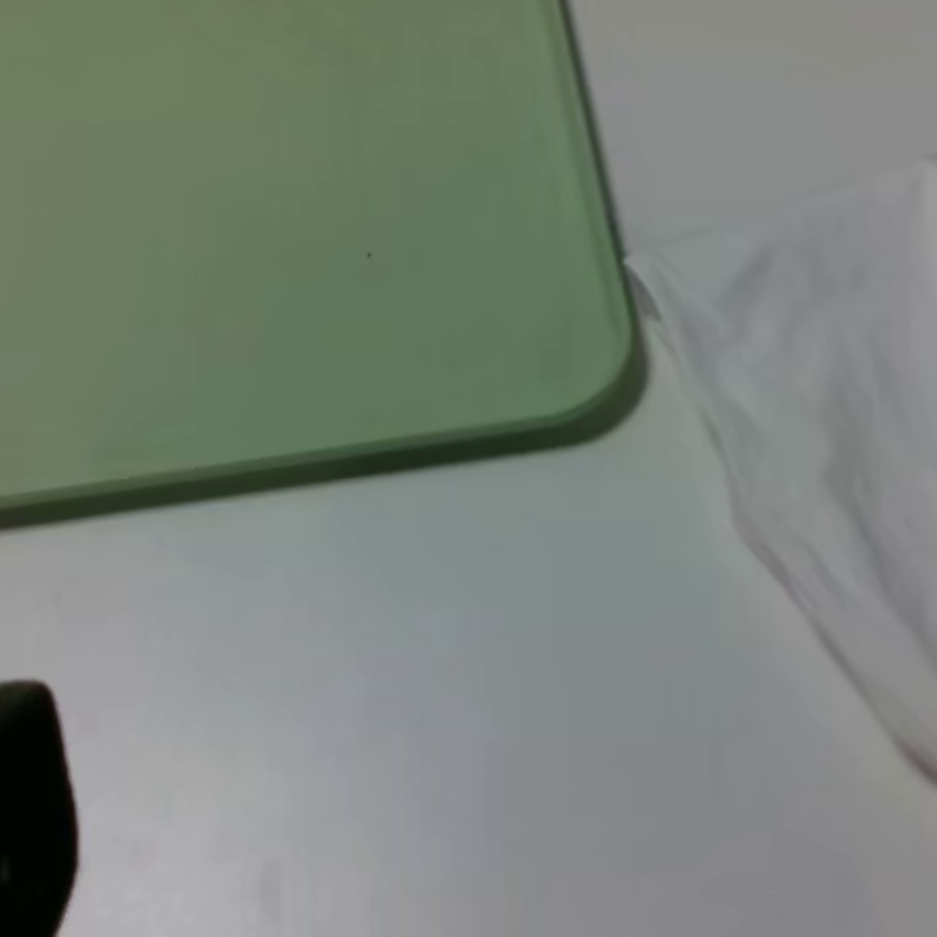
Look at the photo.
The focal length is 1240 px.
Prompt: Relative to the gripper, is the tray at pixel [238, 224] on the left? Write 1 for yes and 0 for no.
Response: 1

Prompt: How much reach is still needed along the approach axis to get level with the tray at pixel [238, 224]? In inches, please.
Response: 13.3 inches

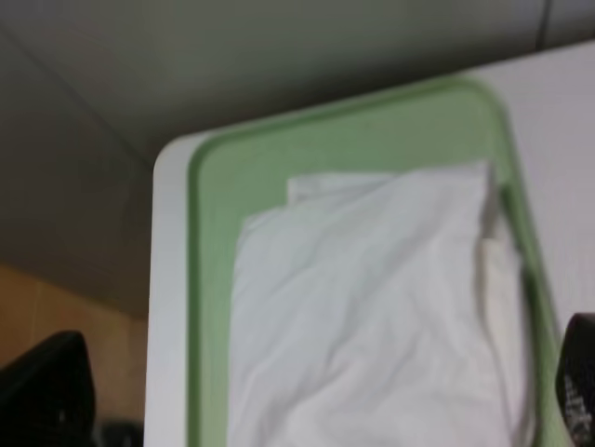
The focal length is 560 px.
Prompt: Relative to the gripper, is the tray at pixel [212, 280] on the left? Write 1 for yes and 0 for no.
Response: 1

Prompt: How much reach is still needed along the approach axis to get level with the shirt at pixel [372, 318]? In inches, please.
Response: 9.2 inches

